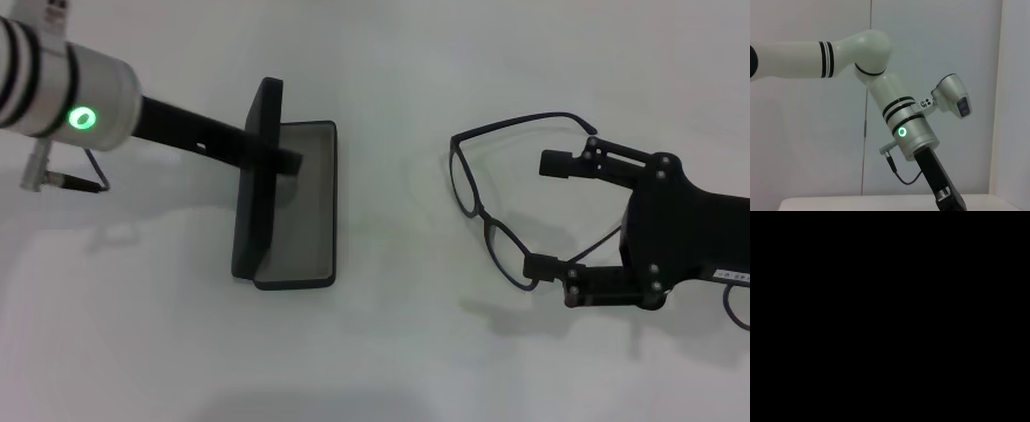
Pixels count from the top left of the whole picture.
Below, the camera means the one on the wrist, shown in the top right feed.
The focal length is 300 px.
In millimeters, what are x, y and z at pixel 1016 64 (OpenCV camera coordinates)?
(324, -105, 764)

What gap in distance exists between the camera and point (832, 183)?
79.8 cm

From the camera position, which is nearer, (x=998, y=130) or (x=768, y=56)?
(x=768, y=56)

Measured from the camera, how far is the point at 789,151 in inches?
30.04

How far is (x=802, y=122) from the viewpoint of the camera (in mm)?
758

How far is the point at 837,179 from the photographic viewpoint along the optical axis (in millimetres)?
799

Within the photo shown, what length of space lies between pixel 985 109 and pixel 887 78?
0.453 metres

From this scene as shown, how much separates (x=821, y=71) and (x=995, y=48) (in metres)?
0.559

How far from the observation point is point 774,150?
0.756 metres

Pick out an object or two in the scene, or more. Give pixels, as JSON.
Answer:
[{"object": "green light", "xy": [902, 131]}]

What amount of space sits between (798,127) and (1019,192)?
1.874 ft

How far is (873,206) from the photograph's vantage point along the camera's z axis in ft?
2.382

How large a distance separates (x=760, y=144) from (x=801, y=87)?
0.171 m

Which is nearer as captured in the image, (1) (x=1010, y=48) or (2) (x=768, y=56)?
(2) (x=768, y=56)

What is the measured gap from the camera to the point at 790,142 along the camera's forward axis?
75.9 cm

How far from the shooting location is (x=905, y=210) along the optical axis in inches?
28.12

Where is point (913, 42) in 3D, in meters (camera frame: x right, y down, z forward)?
(0.062, -0.163, 0.782)
